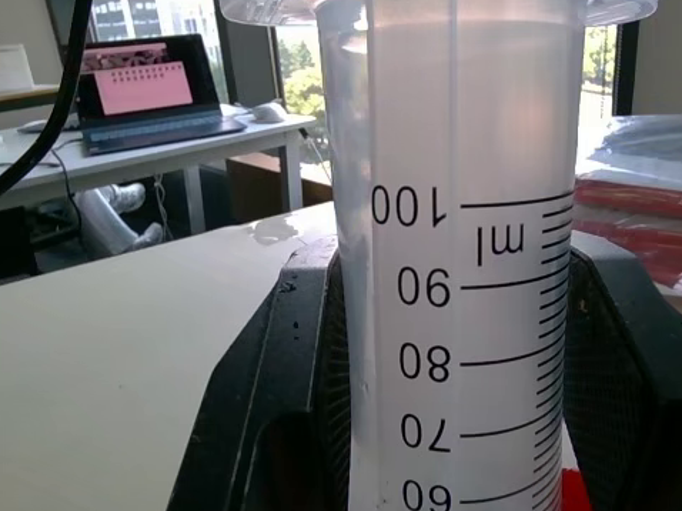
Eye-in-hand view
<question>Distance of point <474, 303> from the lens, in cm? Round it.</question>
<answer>7 centimeters</answer>
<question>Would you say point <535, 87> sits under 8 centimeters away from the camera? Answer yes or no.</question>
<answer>yes</answer>
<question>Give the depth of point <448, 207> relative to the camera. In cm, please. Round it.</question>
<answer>7 centimeters</answer>
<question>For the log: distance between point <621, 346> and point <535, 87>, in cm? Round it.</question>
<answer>3 centimeters</answer>
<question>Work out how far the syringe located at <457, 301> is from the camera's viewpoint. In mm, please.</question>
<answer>69 millimeters</answer>
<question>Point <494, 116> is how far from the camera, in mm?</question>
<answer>64 millimeters</answer>
